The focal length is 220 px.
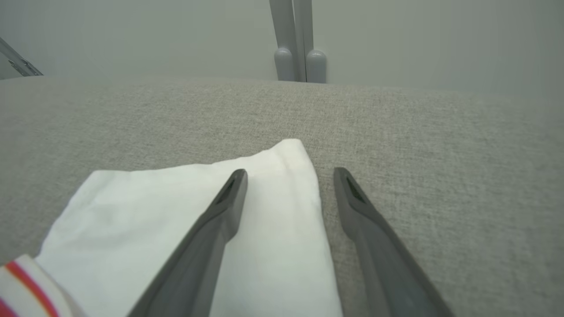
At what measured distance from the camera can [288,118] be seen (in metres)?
0.165

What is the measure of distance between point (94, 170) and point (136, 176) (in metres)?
0.043

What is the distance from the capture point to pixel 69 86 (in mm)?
248

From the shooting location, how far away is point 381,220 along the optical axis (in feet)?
0.246

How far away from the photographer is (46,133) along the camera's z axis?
7.40 inches

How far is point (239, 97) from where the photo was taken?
0.188 meters

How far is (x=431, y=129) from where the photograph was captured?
0.469 feet

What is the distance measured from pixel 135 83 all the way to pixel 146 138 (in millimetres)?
101

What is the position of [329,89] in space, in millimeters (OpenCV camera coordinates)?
(41, -57, 183)

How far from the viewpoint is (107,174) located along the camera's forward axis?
139 mm

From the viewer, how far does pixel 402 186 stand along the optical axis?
0.388 ft

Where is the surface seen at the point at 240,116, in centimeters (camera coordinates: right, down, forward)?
(-3.2, -3.3, 17.2)

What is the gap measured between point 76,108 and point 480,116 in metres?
0.350

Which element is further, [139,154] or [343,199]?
[139,154]

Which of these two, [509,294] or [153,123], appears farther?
[153,123]

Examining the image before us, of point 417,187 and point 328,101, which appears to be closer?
point 417,187

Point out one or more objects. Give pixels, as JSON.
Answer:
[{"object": "white sleeve", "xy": [153, 220]}]

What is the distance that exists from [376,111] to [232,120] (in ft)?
0.357
